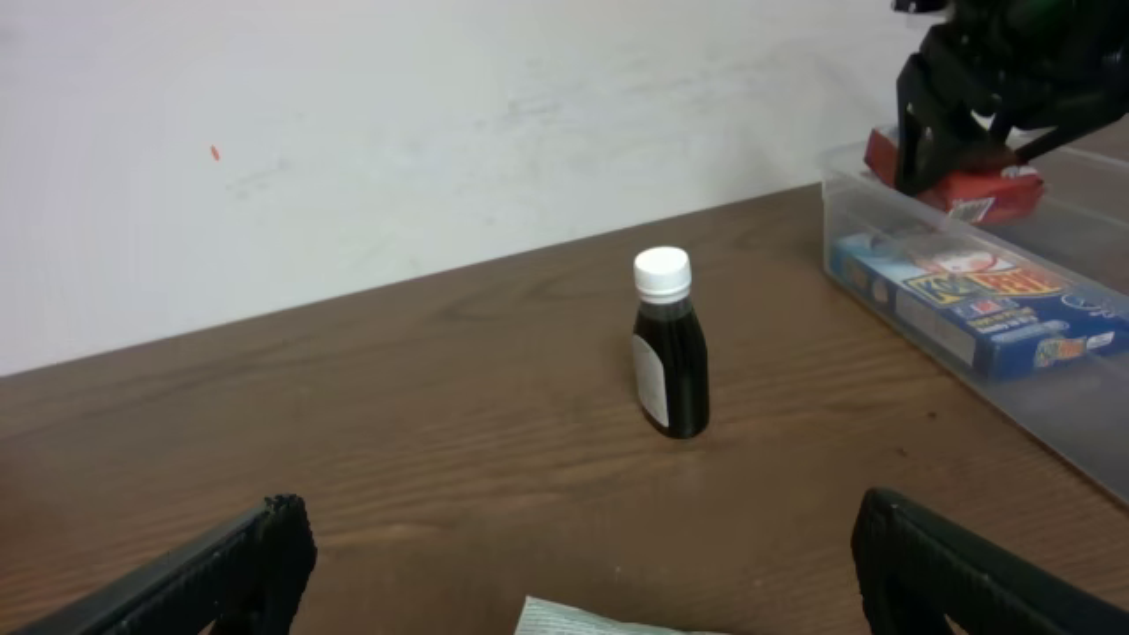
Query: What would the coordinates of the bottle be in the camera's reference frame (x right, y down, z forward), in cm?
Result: (5.4, 1.3, 31.3)
